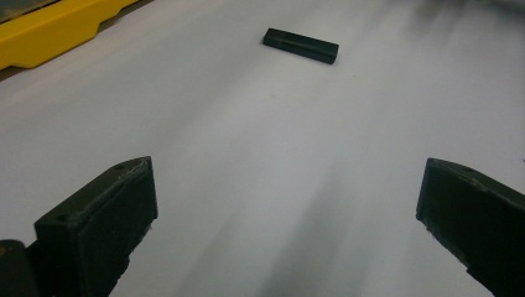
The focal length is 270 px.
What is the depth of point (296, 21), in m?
0.252
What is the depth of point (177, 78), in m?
0.191
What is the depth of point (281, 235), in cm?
13.4
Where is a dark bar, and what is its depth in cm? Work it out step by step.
Position in the image: (317, 50)
Endpoints: (265, 37), (336, 55)
Size in pixels = sqrt((336 - 265)^2 + (55 - 37)^2) = 73 px
Actual size: about 5.9 cm
Distance from the camera = focal length * actual size / size in pixels = 270 * 5.9 / 73 = 21.8 cm
